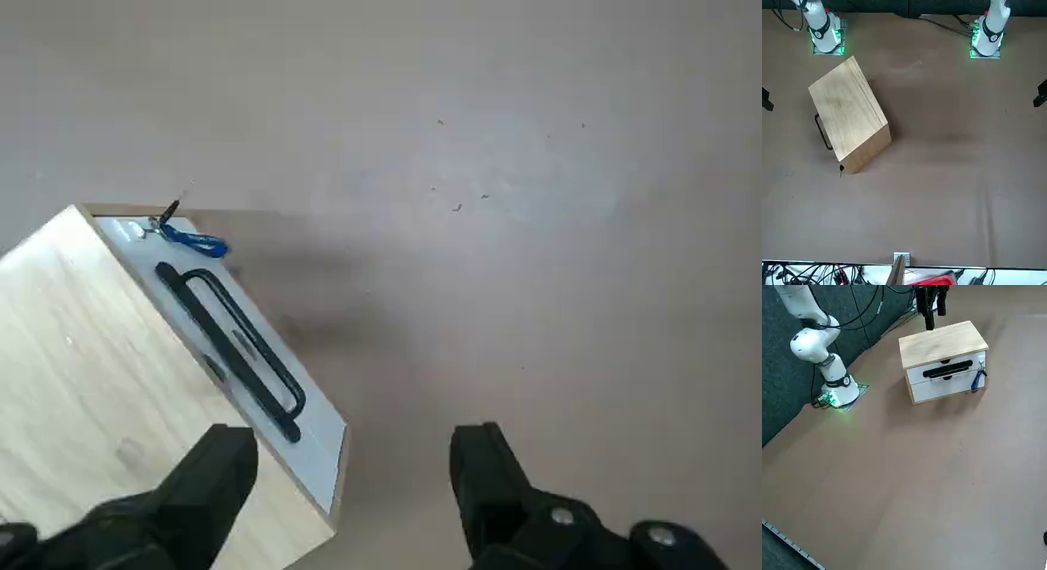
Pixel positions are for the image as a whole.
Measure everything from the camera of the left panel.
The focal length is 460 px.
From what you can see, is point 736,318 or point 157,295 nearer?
point 157,295

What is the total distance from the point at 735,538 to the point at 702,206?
0.457 metres

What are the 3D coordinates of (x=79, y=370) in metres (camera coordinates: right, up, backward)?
(-0.250, -0.066, -0.373)

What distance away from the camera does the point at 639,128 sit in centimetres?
54.0

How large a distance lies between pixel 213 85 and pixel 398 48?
0.221 m

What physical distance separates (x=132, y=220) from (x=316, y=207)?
0.676ft

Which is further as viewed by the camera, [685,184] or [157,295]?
[685,184]

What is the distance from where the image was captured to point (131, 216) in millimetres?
424

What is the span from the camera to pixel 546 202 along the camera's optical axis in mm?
555

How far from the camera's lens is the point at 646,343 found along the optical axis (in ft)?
1.908

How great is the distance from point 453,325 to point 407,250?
111 mm

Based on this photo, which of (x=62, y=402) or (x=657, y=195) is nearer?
(x=62, y=402)

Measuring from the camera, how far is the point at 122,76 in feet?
1.754

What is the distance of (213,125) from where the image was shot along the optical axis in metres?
0.543

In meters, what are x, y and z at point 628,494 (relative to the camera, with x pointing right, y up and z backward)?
(0.328, -0.277, -0.615)

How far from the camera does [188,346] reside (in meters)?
0.376

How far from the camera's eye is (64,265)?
1.184 feet
